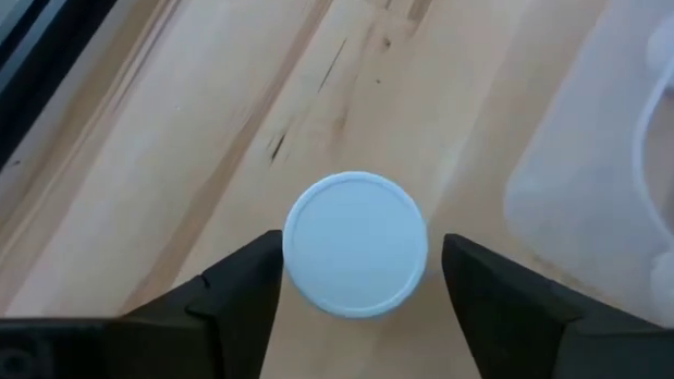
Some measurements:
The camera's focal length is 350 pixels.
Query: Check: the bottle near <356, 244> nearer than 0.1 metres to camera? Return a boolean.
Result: True
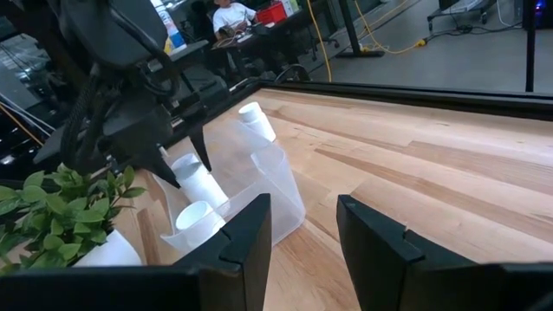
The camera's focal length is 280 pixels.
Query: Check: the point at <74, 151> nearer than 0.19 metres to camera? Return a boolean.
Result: False
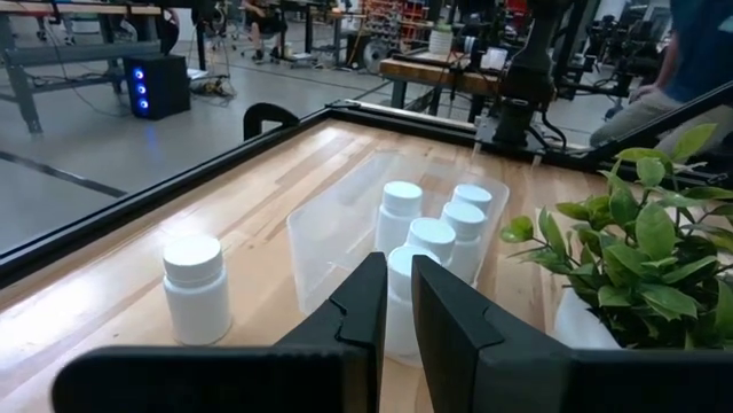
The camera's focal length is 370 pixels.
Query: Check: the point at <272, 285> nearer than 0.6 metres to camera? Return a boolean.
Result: True
